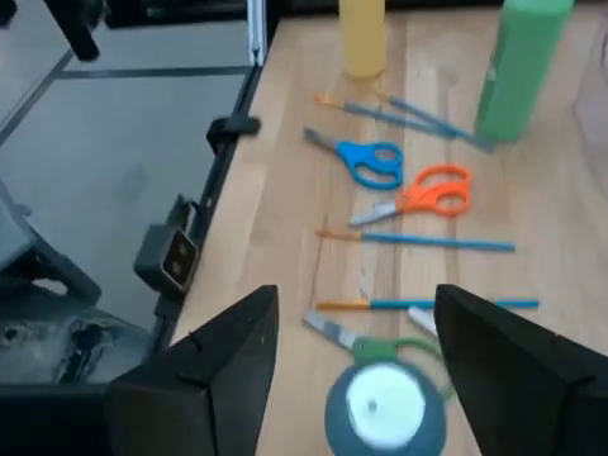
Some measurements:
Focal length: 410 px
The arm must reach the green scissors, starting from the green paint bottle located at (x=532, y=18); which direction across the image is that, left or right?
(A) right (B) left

(B)

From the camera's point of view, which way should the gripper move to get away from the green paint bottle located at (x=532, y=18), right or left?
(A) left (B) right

(A)

